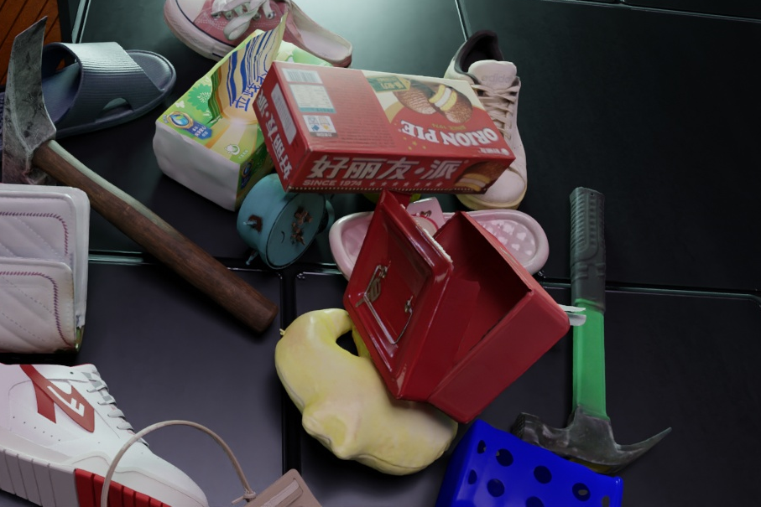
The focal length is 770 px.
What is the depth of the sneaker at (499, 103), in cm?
85.4
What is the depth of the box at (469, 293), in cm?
63.7
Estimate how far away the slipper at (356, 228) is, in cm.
75.3
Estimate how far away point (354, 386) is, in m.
0.608
